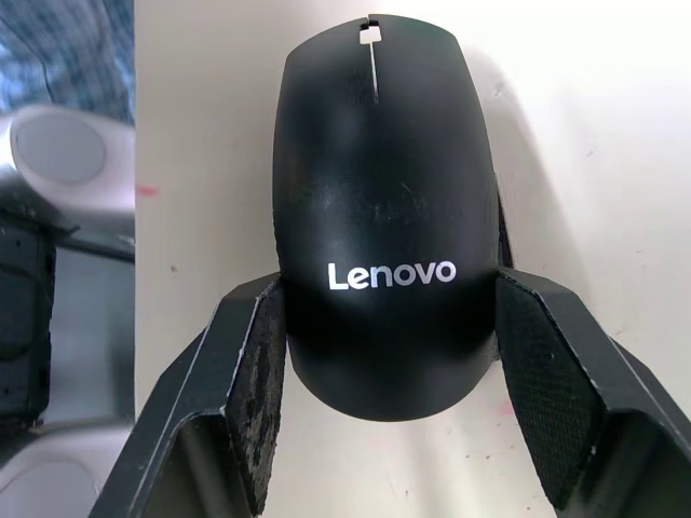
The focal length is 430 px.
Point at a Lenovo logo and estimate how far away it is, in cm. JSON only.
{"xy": [380, 275], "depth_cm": 8.8}
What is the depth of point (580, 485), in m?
0.06
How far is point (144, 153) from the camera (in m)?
0.17
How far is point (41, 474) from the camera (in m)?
0.28
